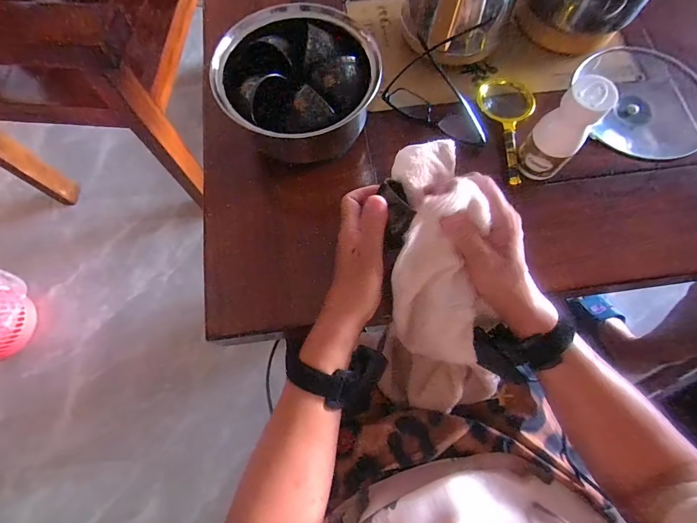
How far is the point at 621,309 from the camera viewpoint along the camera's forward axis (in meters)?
1.202

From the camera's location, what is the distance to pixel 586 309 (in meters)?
0.985

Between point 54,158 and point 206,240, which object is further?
point 54,158

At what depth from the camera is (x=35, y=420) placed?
0.962 metres

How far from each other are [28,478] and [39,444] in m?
0.079

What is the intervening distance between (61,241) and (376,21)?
3.851 ft

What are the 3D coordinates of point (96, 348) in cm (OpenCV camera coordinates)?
(-71.9, 24.7, 102.3)

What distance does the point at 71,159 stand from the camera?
49.46 inches

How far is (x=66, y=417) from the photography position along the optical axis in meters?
0.967

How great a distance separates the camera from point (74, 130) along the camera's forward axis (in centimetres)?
131.1

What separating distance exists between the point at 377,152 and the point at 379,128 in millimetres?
29

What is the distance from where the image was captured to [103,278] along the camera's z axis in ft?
3.580

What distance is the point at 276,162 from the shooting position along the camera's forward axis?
429 millimetres

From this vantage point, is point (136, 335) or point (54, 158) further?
point (54, 158)

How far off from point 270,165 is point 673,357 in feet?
3.329

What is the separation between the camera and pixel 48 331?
1.025m

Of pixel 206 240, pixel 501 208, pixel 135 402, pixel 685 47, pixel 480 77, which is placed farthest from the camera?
pixel 135 402

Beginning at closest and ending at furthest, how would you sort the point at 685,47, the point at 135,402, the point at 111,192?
the point at 685,47 < the point at 135,402 < the point at 111,192

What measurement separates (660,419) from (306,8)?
19.84 inches

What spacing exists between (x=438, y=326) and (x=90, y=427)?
1.060 m

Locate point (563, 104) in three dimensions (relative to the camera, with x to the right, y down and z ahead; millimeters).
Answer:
(203, -148, 339)

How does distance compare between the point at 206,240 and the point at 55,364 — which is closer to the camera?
the point at 206,240

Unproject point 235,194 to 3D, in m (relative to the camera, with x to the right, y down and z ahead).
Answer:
(-0.131, -0.077, 0.415)
